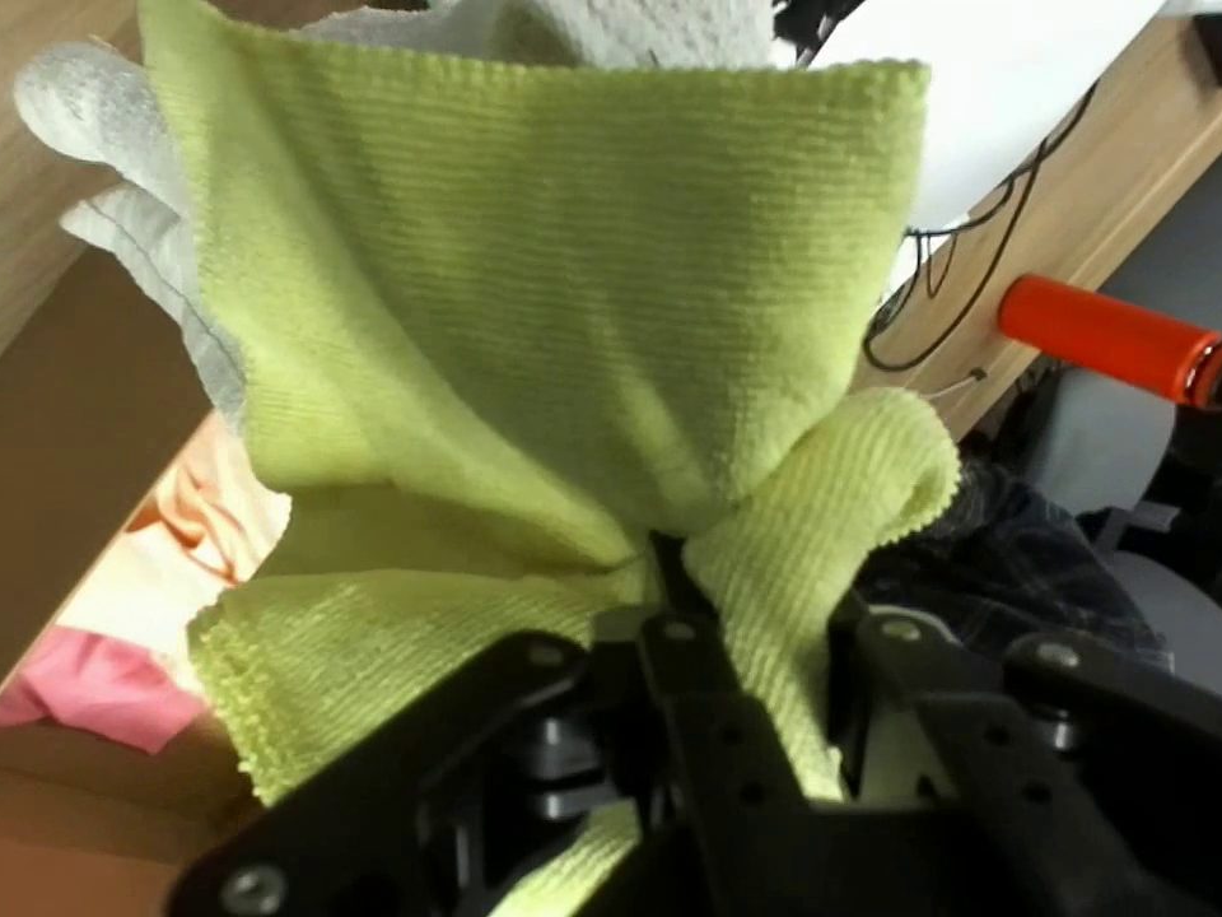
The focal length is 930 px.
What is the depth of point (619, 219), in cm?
13.8
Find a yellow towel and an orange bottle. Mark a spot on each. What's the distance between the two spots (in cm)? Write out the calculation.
Yellow towel: pixel (564, 256), depth: about 14.4 cm
Orange bottle: pixel (1111, 336), depth: about 99.7 cm
Gap across the image: about 59.0 cm
Depth gap = 99.7 - 14.4 = 85.3 cm
Straight-line distance = sqrt(gap across the image^2 + depth gap^2) = sqrt(59.0^2 + 85.3^2) = 103.7 cm
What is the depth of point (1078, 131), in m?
1.03
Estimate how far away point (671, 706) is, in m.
0.10
